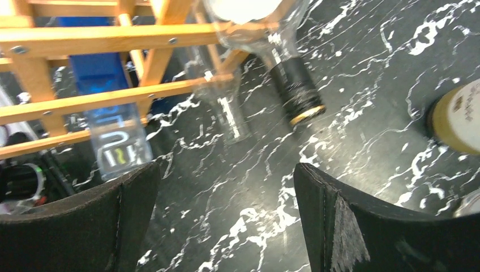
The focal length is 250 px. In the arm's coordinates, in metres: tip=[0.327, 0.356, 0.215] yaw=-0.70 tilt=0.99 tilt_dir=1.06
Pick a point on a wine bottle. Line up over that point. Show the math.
Wine bottle: pixel (270, 22)
Spot straight below the gripper: (273, 164)
Gap right in the picture ~ 0.022 m
Gap up in the picture ~ 0.115 m
Picture right, in the arm's axes = (cos(yaw), sin(yaw)) = (cos(-0.70), sin(-0.70)) = (0.765, -0.644)
Picture up, in the arm's axes = (-sin(yaw), cos(yaw)) = (0.644, 0.765)
Move = gap right * picture right + gap up * picture up = 0.022 * (0.765, -0.644) + 0.115 * (0.644, 0.765) = (0.091, 0.074) m
Target = tip + move = (0.327, 0.356) + (0.091, 0.074) = (0.418, 0.430) m
Length of the move = sqrt(0.091**2 + 0.074**2) = 0.117 m
Lined up before the move (within 0.02 m)? 0.117 >= 0.02, so no
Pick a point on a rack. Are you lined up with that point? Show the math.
Rack: pixel (37, 47)
Spot straight below the gripper: (273, 164)
Gap right in the picture ~ -0.124 m
Gap up in the picture ~ 0.080 m
Picture right, in the arm's axes = (cos(yaw), sin(yaw)) = (cos(-0.70), sin(-0.70)) = (0.765, -0.644)
Picture up, in the arm's axes = (-sin(yaw), cos(yaw)) = (0.644, 0.765)
Move = gap right * picture right + gap up * picture up = -0.124 * (0.765, -0.644) + 0.080 * (0.644, 0.765) = (-0.043, 0.141) m
Target = tip + move = (0.327, 0.356) + (-0.043, 0.141) = (0.284, 0.497) m
Length of the move = sqrt((-0.043)**2 + 0.141**2) = 0.147 m
Lined up (within 0.02 m)? 0.147 >= 0.02, so no
